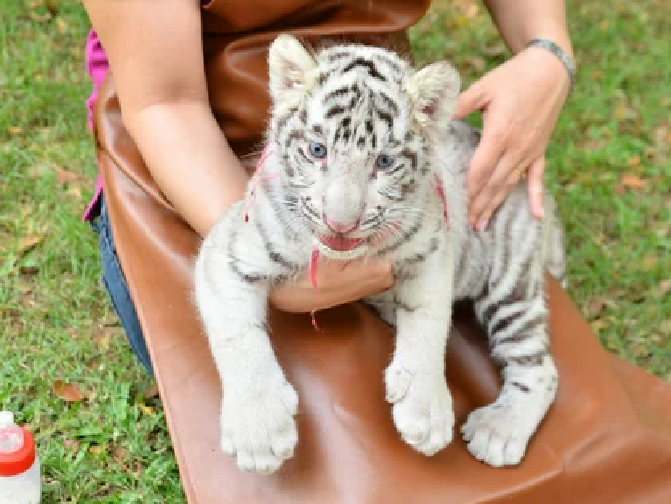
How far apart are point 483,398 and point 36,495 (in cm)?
122

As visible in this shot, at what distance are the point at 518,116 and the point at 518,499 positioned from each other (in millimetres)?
1040

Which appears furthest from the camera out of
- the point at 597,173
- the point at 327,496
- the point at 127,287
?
the point at 597,173

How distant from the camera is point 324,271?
2.18 m

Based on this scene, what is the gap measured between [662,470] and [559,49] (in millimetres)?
1225

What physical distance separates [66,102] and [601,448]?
2824 millimetres

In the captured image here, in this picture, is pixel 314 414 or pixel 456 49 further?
pixel 456 49

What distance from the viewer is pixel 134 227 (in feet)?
7.94

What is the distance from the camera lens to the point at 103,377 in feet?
9.71

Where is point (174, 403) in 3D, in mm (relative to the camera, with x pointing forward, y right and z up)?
(2206, -384, -361)

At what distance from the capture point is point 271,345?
2204 millimetres

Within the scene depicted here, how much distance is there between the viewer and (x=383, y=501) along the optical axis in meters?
2.08

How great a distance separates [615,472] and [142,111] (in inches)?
59.4

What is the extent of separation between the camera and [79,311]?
3.18 metres

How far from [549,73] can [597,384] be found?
2.92 ft

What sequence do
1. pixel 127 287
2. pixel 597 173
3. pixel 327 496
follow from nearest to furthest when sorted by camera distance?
1. pixel 327 496
2. pixel 127 287
3. pixel 597 173

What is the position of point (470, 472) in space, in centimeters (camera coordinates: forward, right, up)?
(225, 33, -54)

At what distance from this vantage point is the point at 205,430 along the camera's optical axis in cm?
218

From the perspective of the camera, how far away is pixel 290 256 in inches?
85.5

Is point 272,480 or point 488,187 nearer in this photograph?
point 272,480

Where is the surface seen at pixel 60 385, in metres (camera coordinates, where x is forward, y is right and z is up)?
(2.89, -0.86, -0.42)

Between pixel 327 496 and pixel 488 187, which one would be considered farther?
pixel 488 187

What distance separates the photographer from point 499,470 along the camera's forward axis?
2.28 metres
